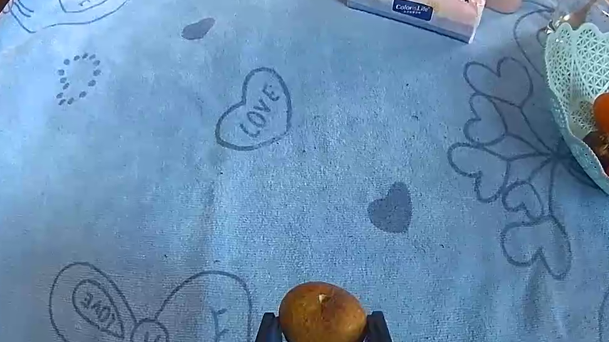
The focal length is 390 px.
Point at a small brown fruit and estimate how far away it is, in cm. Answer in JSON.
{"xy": [322, 322], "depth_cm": 11.3}
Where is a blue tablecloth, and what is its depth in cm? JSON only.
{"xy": [264, 186], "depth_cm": 26.1}
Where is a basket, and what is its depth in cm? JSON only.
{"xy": [576, 63], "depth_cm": 30.1}
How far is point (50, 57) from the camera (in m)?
0.281
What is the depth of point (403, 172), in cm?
26.9
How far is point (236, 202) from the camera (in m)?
0.255
